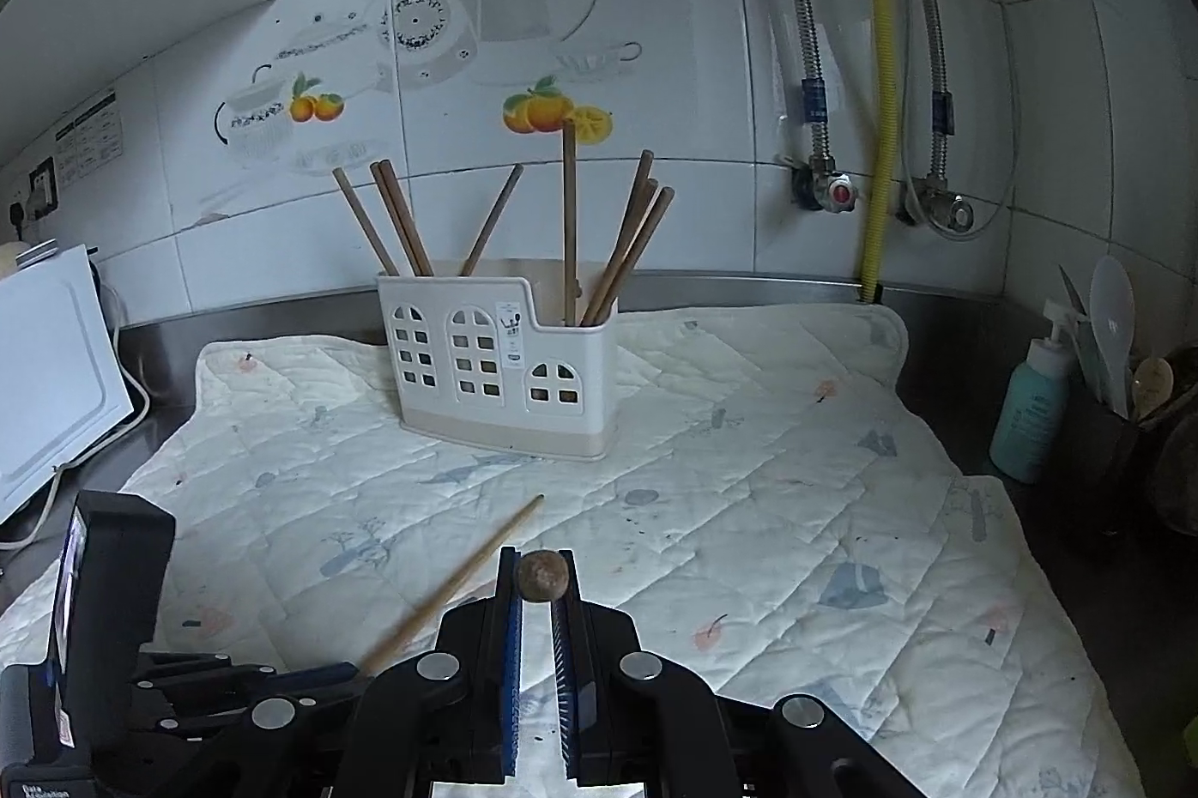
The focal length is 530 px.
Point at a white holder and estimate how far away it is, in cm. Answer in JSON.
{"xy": [485, 365], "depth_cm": 40.2}
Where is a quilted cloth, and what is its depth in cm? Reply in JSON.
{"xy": [785, 532], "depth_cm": 30.9}
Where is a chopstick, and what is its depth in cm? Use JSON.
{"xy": [489, 222], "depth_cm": 40.9}
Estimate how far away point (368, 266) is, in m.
0.518
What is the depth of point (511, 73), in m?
0.404
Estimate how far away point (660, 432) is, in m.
0.434
